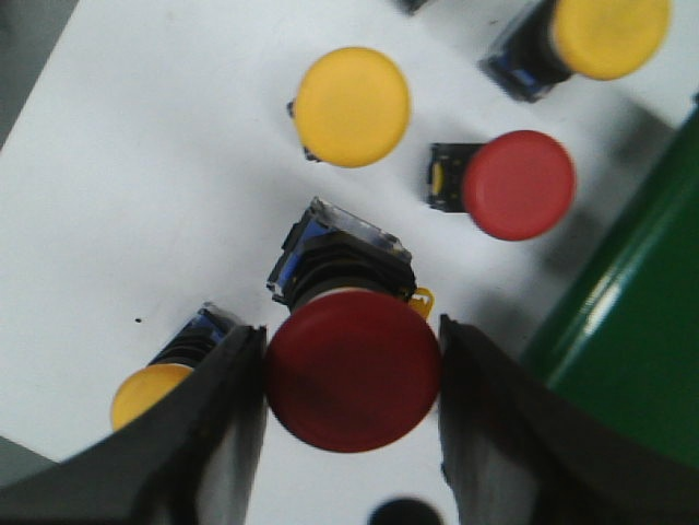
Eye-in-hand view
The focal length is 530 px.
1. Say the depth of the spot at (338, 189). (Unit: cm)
approximately 25.4 centimeters
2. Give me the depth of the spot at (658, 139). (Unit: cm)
approximately 25.8 centimeters
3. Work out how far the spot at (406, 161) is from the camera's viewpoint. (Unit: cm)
approximately 25.3 centimeters
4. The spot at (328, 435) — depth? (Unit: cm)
approximately 11.6 centimeters
